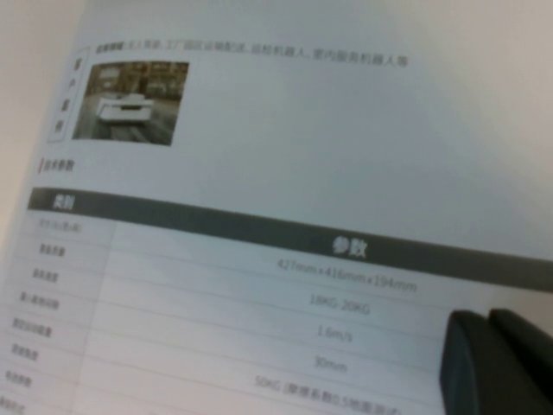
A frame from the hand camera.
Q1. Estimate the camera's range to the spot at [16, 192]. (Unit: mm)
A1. The depth is 196 mm.

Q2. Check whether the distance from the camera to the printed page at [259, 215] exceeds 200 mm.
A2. no

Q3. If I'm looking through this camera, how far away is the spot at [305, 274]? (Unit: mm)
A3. The depth is 147 mm.

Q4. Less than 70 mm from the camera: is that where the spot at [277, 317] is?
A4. no

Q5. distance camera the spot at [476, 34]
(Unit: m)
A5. 0.148 m, roughly.

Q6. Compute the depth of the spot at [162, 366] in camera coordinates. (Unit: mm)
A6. It's 152 mm away.

